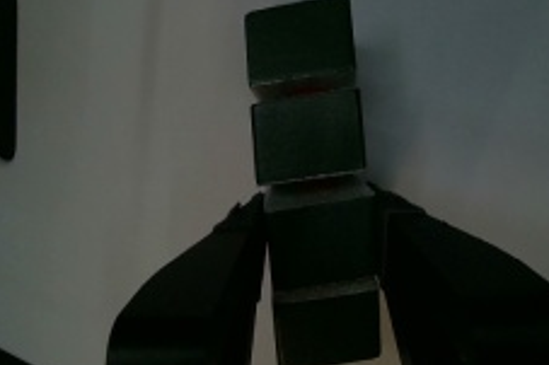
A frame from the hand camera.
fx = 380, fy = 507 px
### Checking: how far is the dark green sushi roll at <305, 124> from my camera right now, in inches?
The dark green sushi roll at <305, 124> sits about 4.4 inches away.

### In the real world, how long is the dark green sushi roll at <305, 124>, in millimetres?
Approximately 32 millimetres.

